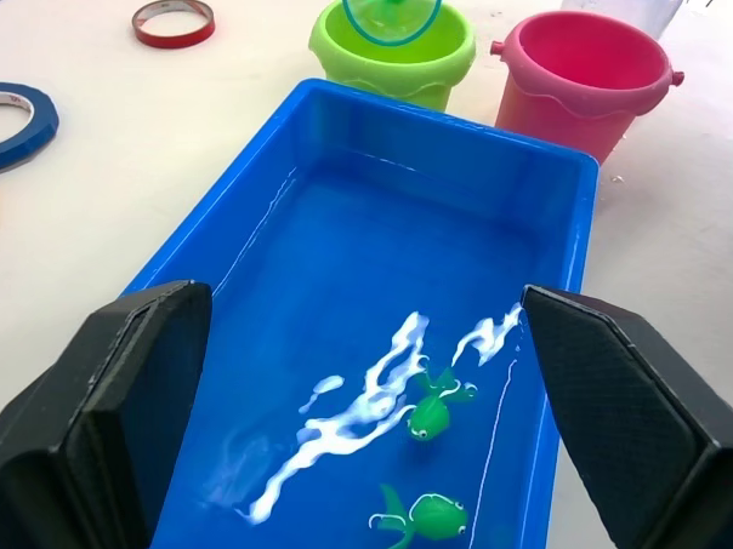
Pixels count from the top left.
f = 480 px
Which is nearer to the camera, would you say: the spot at pixel (347, 427) or the spot at pixel (399, 68)?
The spot at pixel (347, 427).

Distance of the spot at pixel (385, 307) from the lens?
26.0 centimetres.

What distance separates the spot at pixel (134, 382) from the camera?
5.9 centimetres.

Need the closer of the spot at pixel (419, 153) and the spot at pixel (266, 416) to the camera.
The spot at pixel (266, 416).

How far does the camera sit from the spot at pixel (626, 52)?
32.1 centimetres.

How far do you reckon the spot at pixel (399, 68) is from the spot at pixel (385, 307)?
14.0 centimetres.

Based on this photo, what's the distance between the spot at pixel (419, 153) and the spot at pixel (347, 427)?
16.4 centimetres.

